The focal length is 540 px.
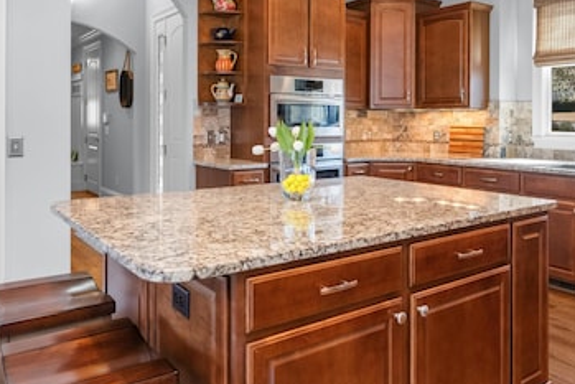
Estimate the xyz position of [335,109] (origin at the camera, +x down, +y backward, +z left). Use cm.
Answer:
(-75, -482, -43)

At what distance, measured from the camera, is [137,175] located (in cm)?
688

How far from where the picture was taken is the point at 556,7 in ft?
15.0

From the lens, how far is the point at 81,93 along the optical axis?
9.73 metres

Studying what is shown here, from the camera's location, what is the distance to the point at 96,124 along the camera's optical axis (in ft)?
29.4

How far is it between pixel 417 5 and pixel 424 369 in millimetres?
4254

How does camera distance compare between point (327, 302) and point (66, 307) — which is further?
point (66, 307)

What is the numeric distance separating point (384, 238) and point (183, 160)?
3586mm

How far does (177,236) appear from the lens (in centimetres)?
165

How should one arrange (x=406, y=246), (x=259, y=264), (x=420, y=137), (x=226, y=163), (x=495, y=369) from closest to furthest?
(x=259, y=264)
(x=406, y=246)
(x=495, y=369)
(x=226, y=163)
(x=420, y=137)

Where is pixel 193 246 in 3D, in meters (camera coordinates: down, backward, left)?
(0.14, -1.52, 0.25)

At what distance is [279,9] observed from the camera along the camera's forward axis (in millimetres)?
4373

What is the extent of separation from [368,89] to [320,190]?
2972 millimetres

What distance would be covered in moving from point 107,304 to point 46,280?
36cm

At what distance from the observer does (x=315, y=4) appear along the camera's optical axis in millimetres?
4567

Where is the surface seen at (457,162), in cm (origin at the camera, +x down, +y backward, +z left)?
(-26, -463, -148)

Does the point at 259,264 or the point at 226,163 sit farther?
the point at 226,163

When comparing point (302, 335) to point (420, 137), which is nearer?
point (302, 335)

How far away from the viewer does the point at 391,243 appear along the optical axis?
1.73 meters

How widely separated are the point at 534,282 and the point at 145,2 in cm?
566

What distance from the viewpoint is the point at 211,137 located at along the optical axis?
485cm

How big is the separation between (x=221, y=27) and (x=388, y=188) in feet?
8.87

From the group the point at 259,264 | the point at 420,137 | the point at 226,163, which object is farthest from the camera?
the point at 420,137
